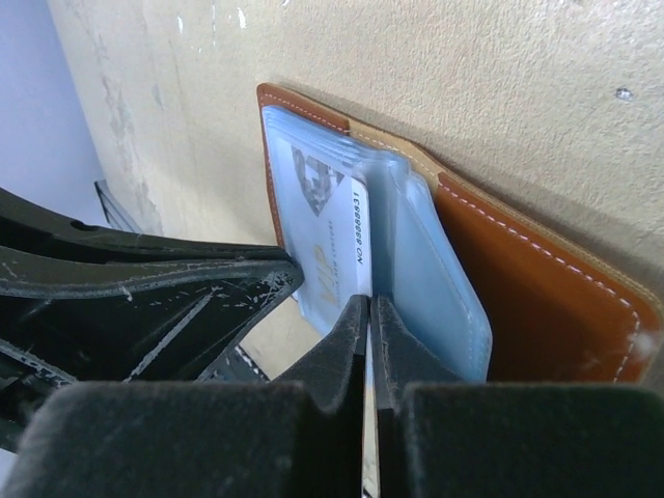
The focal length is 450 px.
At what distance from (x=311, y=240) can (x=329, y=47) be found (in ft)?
0.21

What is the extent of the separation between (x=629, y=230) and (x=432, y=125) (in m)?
0.06

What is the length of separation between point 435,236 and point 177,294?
3.91 inches

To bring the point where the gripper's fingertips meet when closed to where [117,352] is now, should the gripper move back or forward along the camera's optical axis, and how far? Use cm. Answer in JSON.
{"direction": "forward", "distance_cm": 2.0}

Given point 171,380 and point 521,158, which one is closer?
point 521,158

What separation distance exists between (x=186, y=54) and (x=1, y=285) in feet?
0.52

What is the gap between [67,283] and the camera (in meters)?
0.15

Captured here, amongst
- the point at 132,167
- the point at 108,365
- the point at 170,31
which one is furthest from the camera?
the point at 132,167

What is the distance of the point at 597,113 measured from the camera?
8.3 centimetres

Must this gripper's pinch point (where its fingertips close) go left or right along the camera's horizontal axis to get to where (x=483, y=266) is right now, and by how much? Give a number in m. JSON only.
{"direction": "right", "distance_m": 0.025}

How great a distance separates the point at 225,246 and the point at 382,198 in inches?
3.29

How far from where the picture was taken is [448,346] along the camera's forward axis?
0.12 m

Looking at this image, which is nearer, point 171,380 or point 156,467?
point 156,467

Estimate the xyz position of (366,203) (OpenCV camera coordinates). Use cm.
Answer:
(1.0, -1.3, 12.6)

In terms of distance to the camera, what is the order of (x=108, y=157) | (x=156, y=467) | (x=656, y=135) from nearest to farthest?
(x=156, y=467) → (x=656, y=135) → (x=108, y=157)

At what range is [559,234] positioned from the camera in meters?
0.10

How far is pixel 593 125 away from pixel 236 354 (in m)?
0.33

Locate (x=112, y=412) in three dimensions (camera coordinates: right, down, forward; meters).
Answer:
(-0.016, 0.012, 0.034)

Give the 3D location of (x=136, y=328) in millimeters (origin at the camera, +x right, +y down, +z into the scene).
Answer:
(-69, 28, 167)

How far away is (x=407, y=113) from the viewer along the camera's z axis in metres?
0.12

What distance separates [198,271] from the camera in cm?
16.7

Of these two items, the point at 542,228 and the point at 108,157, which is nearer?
the point at 542,228

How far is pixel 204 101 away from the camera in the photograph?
0.809 ft

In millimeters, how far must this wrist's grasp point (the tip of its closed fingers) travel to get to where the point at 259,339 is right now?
180

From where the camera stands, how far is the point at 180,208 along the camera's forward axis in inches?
14.30

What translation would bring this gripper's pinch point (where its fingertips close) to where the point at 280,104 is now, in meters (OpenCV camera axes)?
(-0.031, -0.072, 0.022)

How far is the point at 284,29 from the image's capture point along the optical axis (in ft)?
0.53
